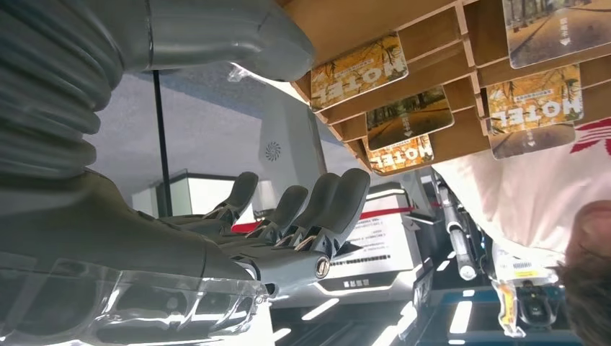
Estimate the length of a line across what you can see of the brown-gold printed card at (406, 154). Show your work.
Real size ≈ 5.1 cm
Edge pixels: (370, 164), (432, 148)
Size in the image = sqrt((432 - 370)^2 + (164 - 148)^2) = 64 px
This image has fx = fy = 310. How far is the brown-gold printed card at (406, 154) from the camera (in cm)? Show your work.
Depth = focal length * real size / size in the image = 310 * 5.1 / 64 = 24.7 cm
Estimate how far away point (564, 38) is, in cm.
16.5
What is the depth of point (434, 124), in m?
0.181
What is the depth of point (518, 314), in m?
1.691
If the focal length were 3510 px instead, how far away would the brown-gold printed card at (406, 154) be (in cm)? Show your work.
Depth = focal length * real size / size in the image = 3510 * 5.1 / 64 = 279.7 cm
